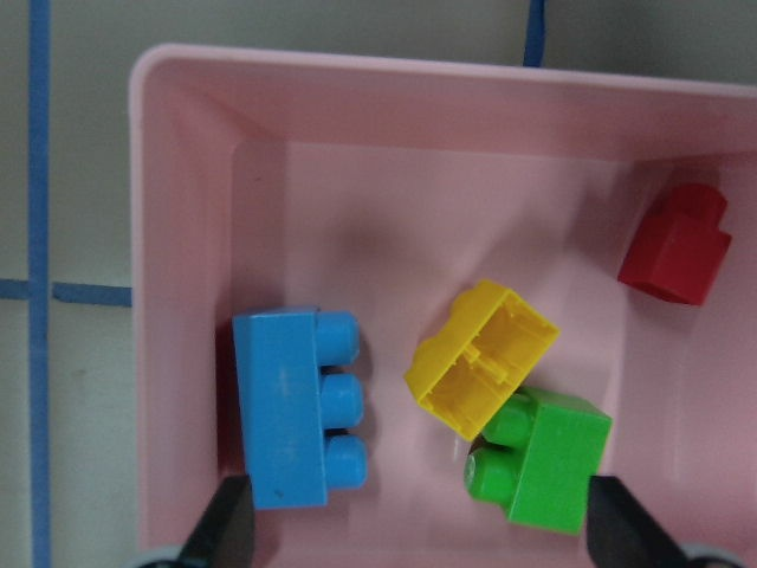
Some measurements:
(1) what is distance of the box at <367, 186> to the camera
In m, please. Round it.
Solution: 0.29 m
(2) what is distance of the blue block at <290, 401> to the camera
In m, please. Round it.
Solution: 0.27 m
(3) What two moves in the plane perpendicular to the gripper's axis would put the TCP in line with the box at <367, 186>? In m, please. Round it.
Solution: left: 0.02 m and up: 0.10 m
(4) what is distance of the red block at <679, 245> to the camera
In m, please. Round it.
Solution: 0.28 m
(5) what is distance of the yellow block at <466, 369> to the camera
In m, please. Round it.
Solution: 0.27 m
